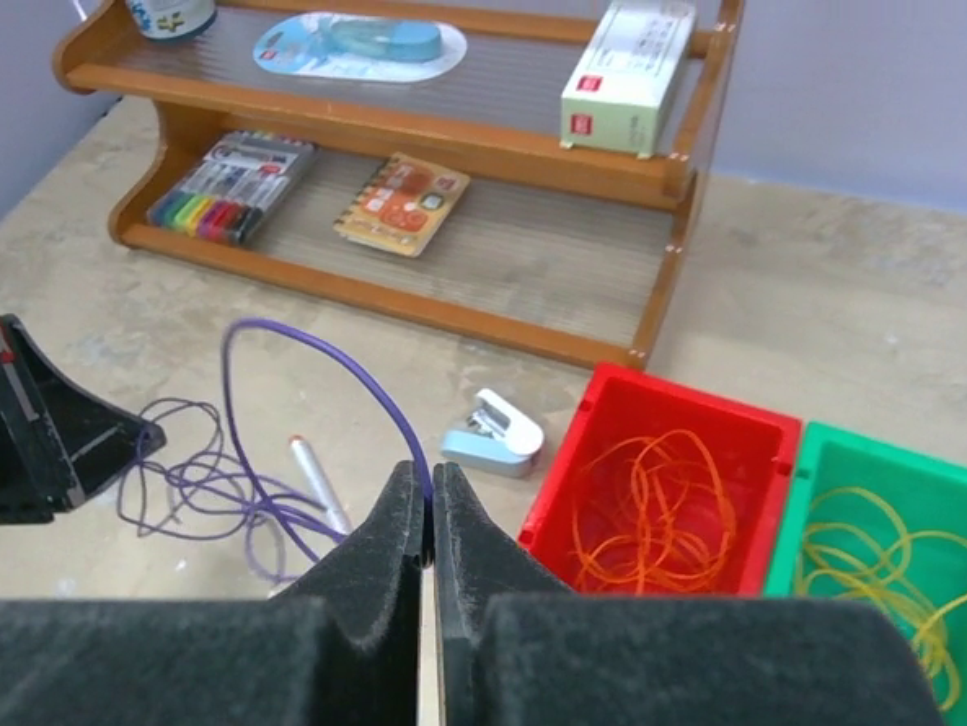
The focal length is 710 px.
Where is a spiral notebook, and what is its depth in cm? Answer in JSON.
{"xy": [406, 199], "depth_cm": 61.0}
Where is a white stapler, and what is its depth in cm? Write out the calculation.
Pixel: (498, 444)
Edge pixels: (477, 468), (518, 411)
Size in pixels = sqrt((518 - 477)^2 + (468 - 411)^2) = 70 px
Real size ≈ 4.7 cm
Distance = focal length * real size / size in pixels = 710 * 4.7 / 70 = 47.7 cm
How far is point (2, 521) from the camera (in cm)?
35.0
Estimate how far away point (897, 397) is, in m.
0.477
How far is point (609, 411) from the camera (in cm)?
43.4
